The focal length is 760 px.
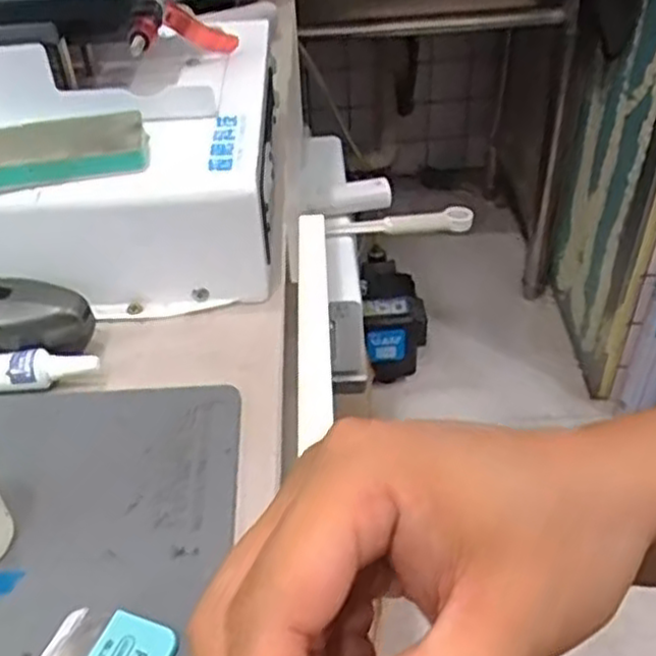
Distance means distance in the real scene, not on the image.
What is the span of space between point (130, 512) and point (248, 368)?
0.311ft

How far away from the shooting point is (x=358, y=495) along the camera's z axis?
0.155 metres

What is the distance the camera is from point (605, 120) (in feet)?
4.637

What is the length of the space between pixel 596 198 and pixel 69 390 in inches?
52.61

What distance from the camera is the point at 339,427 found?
0.169 meters

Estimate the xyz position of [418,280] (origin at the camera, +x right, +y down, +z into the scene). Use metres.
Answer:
(0.188, -0.098, 1.626)

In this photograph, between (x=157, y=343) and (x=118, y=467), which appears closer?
(x=118, y=467)

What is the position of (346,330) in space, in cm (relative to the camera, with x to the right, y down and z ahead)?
(2.0, 0.3, 83.4)

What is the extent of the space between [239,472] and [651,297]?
111.0 centimetres

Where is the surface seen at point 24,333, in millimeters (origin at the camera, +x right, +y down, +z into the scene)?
(-143, 3, 354)

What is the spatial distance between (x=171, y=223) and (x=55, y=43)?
0.113 metres

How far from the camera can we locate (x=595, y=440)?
200mm

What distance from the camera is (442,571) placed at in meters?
0.158

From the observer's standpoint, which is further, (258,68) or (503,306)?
(503,306)

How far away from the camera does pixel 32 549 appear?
0.279 m

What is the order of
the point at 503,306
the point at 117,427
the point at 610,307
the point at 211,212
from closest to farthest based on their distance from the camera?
the point at 117,427, the point at 211,212, the point at 610,307, the point at 503,306

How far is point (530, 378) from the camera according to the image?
1524 millimetres

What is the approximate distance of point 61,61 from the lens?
0.410 meters

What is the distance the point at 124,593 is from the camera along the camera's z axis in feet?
0.869

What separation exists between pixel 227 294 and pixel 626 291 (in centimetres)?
106.4

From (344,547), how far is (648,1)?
4.450 ft

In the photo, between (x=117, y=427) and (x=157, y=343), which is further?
(x=157, y=343)

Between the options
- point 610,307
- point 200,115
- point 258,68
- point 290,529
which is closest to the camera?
point 290,529
